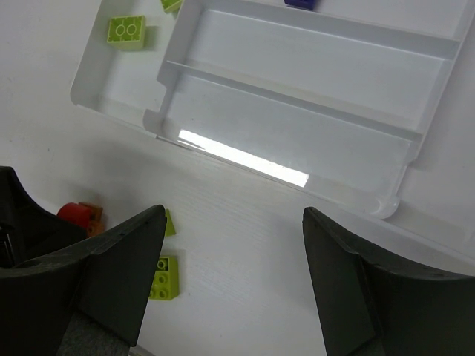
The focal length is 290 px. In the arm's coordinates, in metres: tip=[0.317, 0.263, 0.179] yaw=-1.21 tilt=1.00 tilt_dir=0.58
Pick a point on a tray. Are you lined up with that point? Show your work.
Tray: pixel (319, 101)
Where the gripper would land, going straight down: (287, 208)
Offset right in the picture ≈ 0.034 m
Offset up in the picture ≈ 0.107 m
Picture right, in the arm's axes = (cos(yaw), sin(yaw)) = (cos(-1.21), sin(-1.21)) = (0.353, -0.936)
Picture up, in the arm's axes = (-sin(yaw), cos(yaw)) = (0.936, 0.353)
Move = offset right · picture right + offset up · picture up = 0.034 · (0.353, -0.936) + 0.107 · (0.936, 0.353) = (0.112, 0.006) m
Target = tip + move = (0.317, 0.263) + (0.112, 0.006) = (0.429, 0.269) m
Distance to move = √(0.112² + 0.006²) = 0.112 m
Lined up (within 0.02 m)? 0.112 ≥ 0.02, so no
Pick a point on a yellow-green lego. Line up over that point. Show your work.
Yellow-green lego: pixel (126, 35)
Where the gripper would land, going straight down: (287, 208)
Offset right in the picture ≈ -0.188 m
Offset up in the picture ≈ 0.205 m
Picture right, in the arm's axes = (cos(yaw), sin(yaw)) = (cos(-1.21), sin(-1.21)) = (0.353, -0.936)
Picture up, in the arm's axes = (-sin(yaw), cos(yaw)) = (0.936, 0.353)
Move = offset right · picture right + offset up · picture up = -0.188 · (0.353, -0.936) + 0.205 · (0.936, 0.353) = (0.126, 0.248) m
Target = tip + move = (0.317, 0.263) + (0.126, 0.248) = (0.443, 0.511) m
Distance to move = √(0.126² + 0.248²) = 0.278 m
Lined up before the move (within 0.02 m)? 0.278 ≥ 0.02, so no
